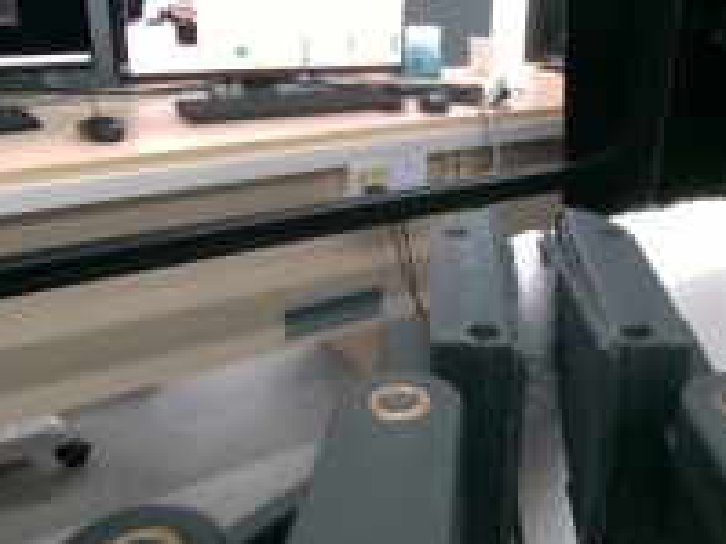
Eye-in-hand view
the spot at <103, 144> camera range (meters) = 1.30
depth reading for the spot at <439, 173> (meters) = 1.52
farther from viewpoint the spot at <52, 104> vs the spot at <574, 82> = spot at <52, 104>
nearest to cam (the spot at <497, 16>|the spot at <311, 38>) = spot at <311, 38>
